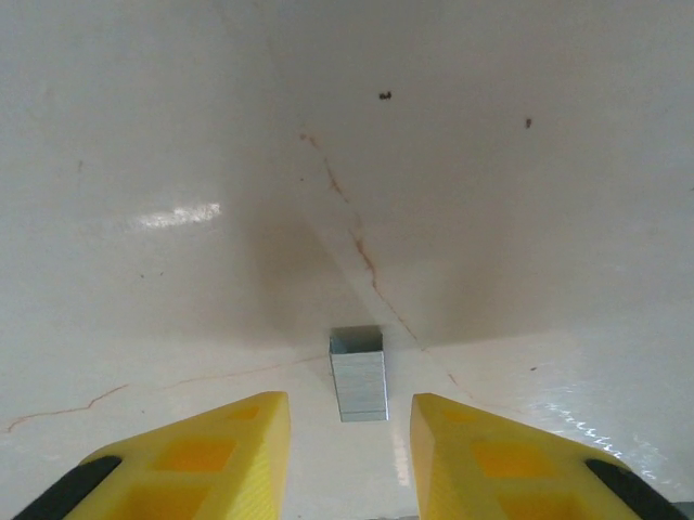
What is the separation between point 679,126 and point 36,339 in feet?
0.471

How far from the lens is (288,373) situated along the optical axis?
0.111m

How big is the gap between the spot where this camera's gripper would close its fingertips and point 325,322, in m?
0.021

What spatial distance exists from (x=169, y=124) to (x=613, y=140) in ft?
0.252

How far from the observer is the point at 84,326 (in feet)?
0.333

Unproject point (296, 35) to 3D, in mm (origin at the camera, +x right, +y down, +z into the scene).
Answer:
(-7, -34, 65)

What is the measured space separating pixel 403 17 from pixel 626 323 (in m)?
0.084

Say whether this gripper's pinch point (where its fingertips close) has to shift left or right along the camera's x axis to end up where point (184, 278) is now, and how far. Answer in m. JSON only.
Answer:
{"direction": "left", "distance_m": 0.036}

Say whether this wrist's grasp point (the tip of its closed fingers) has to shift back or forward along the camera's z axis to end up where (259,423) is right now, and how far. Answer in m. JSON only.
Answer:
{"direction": "back", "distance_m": 0.020}

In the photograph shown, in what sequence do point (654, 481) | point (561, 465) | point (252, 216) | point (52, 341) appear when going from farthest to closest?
point (654, 481)
point (52, 341)
point (252, 216)
point (561, 465)

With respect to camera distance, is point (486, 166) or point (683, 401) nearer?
point (486, 166)

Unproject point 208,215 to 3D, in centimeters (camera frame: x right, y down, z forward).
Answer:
(-2.7, -0.9, 8.3)

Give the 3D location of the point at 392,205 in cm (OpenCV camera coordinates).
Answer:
(0.9, -1.0, 8.1)

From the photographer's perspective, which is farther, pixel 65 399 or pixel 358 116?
pixel 65 399

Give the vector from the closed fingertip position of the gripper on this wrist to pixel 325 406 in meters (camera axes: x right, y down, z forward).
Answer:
(-0.007, 0.007, 0.024)

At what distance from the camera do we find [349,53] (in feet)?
0.217

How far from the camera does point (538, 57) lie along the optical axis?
2.60 inches

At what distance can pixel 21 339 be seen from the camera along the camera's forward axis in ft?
0.342

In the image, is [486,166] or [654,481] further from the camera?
[654,481]

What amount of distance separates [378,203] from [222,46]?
0.122ft

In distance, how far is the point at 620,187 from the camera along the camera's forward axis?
79mm

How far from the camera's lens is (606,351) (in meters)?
0.105

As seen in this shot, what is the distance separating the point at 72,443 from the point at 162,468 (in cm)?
9.2

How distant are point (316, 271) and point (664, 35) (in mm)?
71

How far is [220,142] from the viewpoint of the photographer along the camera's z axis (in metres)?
0.075

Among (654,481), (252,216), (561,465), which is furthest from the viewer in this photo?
(654,481)

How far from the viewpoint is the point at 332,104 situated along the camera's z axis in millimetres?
71
